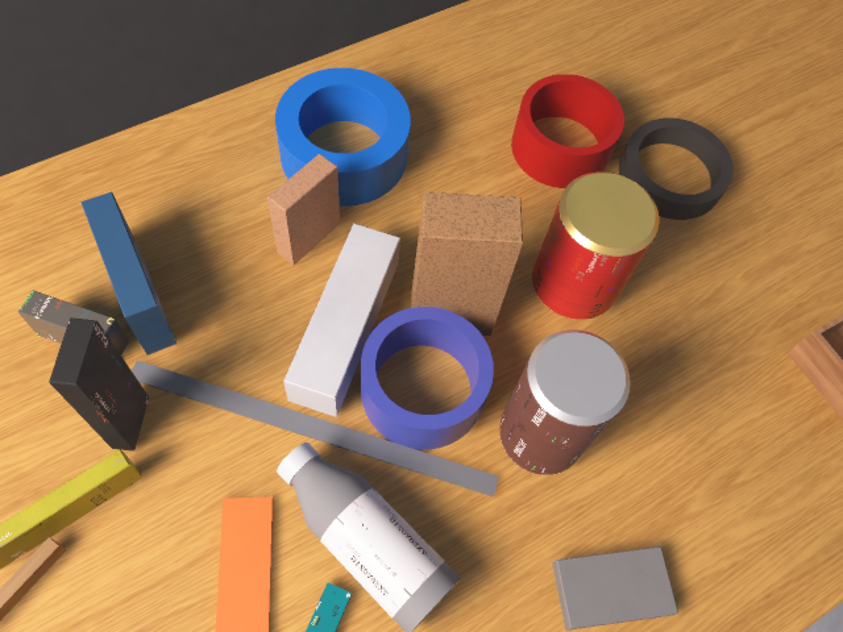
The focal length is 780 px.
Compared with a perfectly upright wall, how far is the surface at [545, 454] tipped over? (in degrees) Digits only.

0

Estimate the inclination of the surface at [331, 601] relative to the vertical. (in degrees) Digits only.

90

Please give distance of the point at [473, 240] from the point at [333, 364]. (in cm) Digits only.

14

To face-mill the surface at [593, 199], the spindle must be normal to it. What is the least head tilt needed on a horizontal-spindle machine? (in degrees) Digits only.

90

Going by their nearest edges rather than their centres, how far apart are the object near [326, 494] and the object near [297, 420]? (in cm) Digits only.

2

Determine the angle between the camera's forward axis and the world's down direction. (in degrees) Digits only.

27

